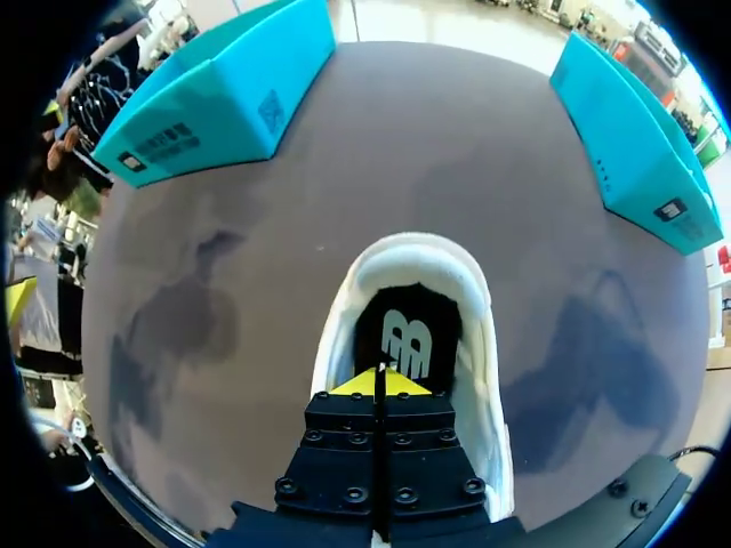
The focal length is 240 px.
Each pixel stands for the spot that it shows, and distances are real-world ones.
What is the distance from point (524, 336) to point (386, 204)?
0.547 ft

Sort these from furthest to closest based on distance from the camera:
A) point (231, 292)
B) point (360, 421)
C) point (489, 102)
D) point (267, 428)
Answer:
point (489, 102) > point (231, 292) > point (267, 428) > point (360, 421)

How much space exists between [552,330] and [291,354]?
0.230m

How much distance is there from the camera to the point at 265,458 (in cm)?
16.3

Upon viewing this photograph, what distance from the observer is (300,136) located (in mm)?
229

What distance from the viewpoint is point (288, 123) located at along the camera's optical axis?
235 millimetres

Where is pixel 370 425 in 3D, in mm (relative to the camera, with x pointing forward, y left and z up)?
(72, 4, -50)

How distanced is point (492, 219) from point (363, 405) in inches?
7.46

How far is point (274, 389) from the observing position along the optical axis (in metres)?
0.178

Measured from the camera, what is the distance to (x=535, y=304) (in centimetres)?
18.1

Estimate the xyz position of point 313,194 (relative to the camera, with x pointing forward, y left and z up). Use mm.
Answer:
(211, 64, 81)

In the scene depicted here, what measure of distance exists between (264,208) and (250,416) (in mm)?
201

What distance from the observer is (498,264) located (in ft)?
0.623

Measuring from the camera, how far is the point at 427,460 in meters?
0.057

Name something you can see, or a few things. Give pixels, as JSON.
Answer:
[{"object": "dark insole", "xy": [407, 337]}]

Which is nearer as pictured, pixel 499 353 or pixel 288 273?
pixel 499 353

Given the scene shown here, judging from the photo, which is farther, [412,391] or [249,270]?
[249,270]

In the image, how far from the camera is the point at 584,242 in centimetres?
18.9
